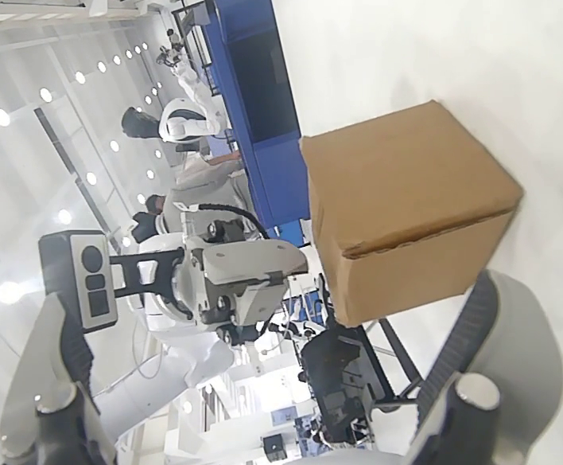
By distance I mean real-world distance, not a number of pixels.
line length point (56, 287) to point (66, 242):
3.0 cm
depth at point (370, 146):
20.8 cm
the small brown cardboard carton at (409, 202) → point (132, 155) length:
733.1 cm
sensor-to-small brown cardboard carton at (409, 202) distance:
17.9 cm
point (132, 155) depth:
686.0 cm
